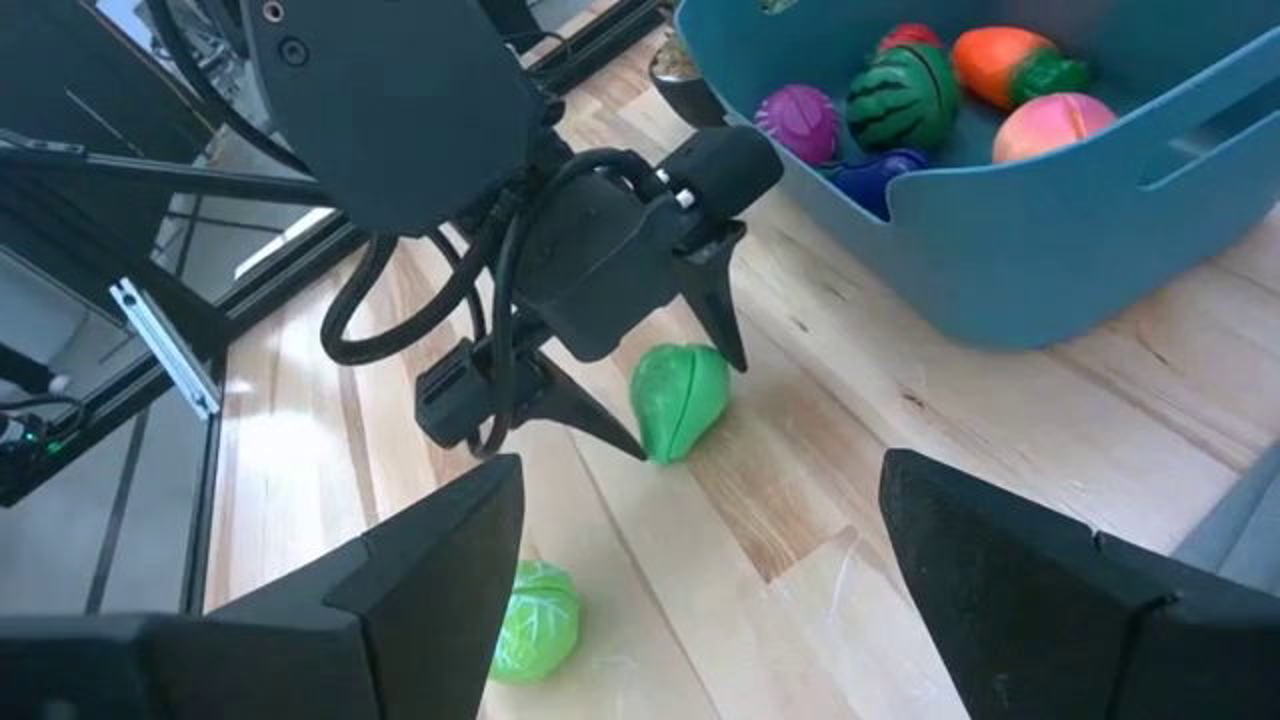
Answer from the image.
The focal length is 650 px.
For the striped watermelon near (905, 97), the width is 6 centimeters.
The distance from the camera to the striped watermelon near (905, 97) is 35 centimeters.
